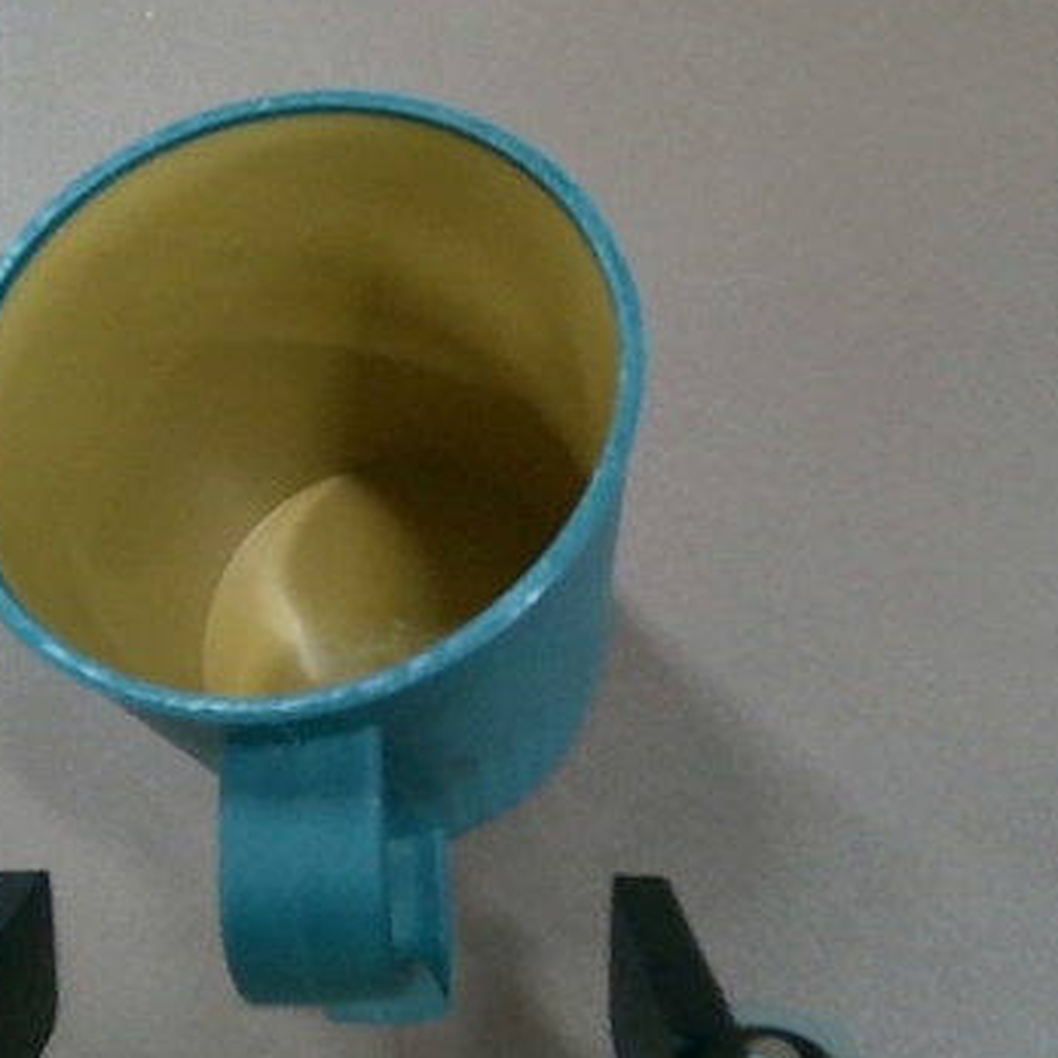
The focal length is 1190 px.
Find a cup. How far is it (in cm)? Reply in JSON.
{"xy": [288, 395], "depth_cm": 20.4}
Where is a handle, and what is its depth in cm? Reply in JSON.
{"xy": [328, 900], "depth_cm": 11.8}
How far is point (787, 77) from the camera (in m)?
0.269
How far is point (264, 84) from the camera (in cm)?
29.0
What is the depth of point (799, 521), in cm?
22.2
